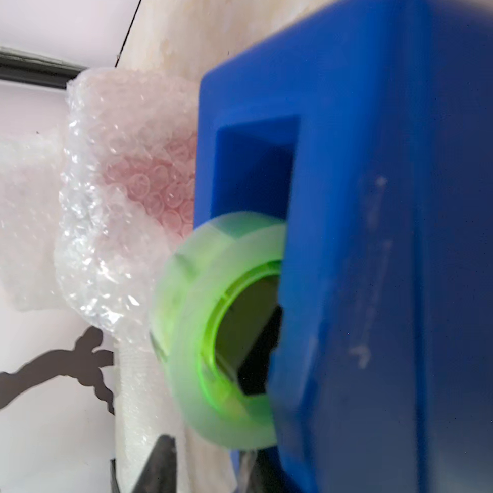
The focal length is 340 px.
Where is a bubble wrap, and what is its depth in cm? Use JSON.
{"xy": [131, 139], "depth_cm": 14.2}
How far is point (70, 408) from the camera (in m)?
0.701
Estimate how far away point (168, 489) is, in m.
0.082
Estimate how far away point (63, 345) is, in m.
0.691
